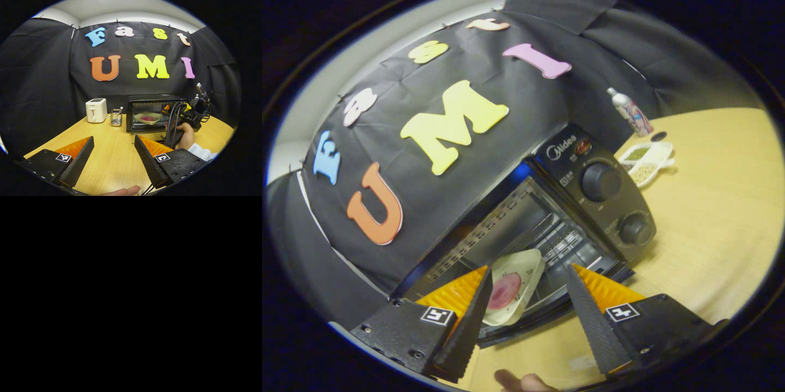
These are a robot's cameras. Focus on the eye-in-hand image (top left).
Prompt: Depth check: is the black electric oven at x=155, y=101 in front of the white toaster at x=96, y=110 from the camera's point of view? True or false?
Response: True

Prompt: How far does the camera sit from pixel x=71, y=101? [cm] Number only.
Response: 67.7

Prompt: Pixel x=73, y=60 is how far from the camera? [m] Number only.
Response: 0.653

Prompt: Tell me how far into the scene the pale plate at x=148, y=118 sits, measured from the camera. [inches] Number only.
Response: 17.9

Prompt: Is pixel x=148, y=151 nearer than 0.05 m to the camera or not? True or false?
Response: False

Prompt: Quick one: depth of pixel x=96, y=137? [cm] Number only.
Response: 34.3

